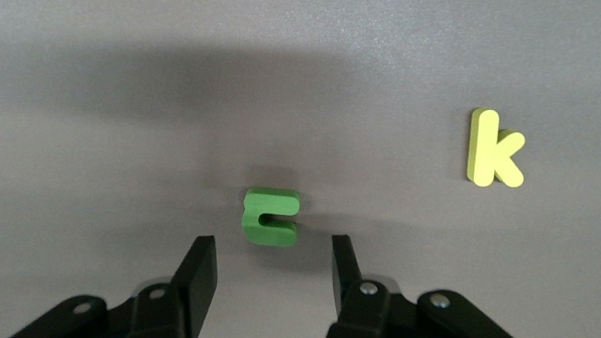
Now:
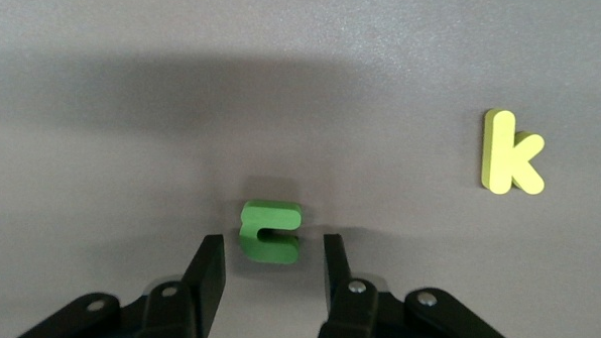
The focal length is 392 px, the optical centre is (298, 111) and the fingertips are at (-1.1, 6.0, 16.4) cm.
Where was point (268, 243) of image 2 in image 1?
[268, 227]
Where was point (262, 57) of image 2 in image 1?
[267, 54]
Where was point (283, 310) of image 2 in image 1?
[282, 289]
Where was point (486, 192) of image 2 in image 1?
[471, 184]
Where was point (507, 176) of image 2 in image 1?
[490, 170]
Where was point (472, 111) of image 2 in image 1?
[460, 109]
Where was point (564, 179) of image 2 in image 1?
[542, 173]
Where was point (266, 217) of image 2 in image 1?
[267, 203]
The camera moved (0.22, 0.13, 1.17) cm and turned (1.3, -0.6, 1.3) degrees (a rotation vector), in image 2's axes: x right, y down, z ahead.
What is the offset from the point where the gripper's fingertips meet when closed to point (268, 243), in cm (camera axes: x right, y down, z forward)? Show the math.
Same point in image 1: (268, 227)
Lens distortion: small
Corrected for the turn = (268, 227) rotated by (-1.3, 0.6, -1.3) degrees = (275, 237)
Parallax in x = 275 - 268 = 7 px, too small to triangulate
Depth by eye ≈ 15.5 cm
Right of the camera = (x - centre x) · depth / focal length = (268 - 298) · 15.5 / 392 = -1.2 cm
Down from the camera = (y - centre y) · depth / focal length = (243 - 111) · 15.5 / 392 = 5.2 cm
From the fingertips = (right, down, depth) - fingertips = (-1.2, 5.2, 15.5) - (-1.1, 6.0, 16.4) = (-0.1, -0.8, -0.9) cm
Between the fingers? yes
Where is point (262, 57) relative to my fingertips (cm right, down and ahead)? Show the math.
Same point in image 1: (267, 54)
Lens distortion: small
Corrected for the turn = (267, 54) rotated by (-1.3, 0.6, -1.3) degrees = (270, 64)
Parallax in x = 270 - 262 = 8 px, too small to triangulate
Depth by eye ≈ 15.3 cm
Right of the camera = (x - centre x) · depth / focal length = (262 - 298) · 15.3 / 392 = -1.4 cm
Down from the camera = (y - centre y) · depth / focal length = (57 - 111) · 15.3 / 392 = -2.1 cm
From the fingertips = (right, down, depth) - fingertips = (-1.4, -2.1, 15.3) - (-1.1, 6.0, 16.4) = (-0.3, -8.1, -1.1) cm
Between the fingers? no
